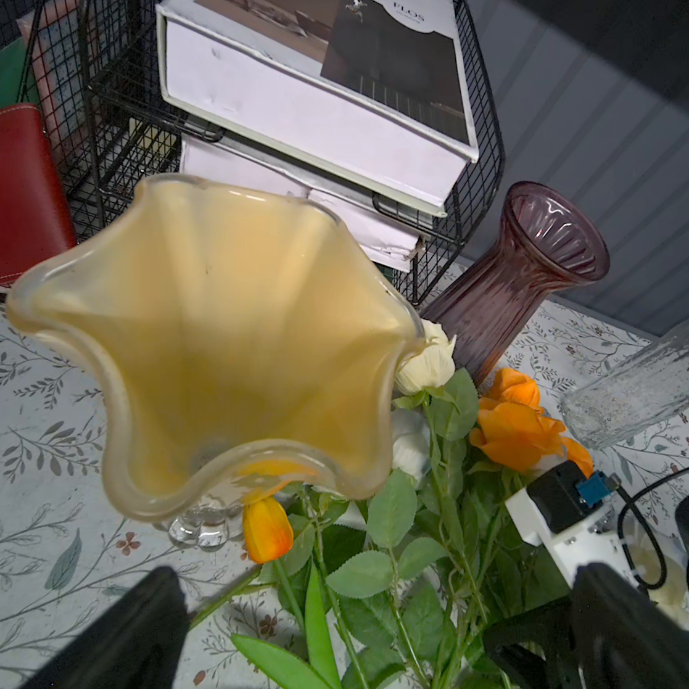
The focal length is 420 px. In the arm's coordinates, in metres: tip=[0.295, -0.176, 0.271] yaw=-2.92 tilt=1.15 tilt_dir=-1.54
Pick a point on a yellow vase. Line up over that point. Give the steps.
Yellow vase: pixel (225, 327)
Going straight down, the gripper lands at: (235, 645)
Error right in the picture ~ -0.048 m
Error up in the picture ~ 0.131 m
Picture right, in the arm's axes = (cos(yaw), sin(yaw)) = (cos(-2.92), sin(-2.92)) = (-0.976, -0.220)
Picture up, in the arm's axes = (-sin(yaw), cos(yaw)) = (0.220, -0.976)
Move = error right * picture right + error up * picture up = -0.048 * (-0.976, -0.220) + 0.131 * (0.220, -0.976) = (0.076, -0.117) m
Goal = tip + move = (0.295, -0.176) + (0.076, -0.117) = (0.371, -0.293) m
Length of the move = sqrt(0.076**2 + (-0.117)**2) = 0.140 m
Already lined up (within 0.02 m)? 0.140 >= 0.02, so no
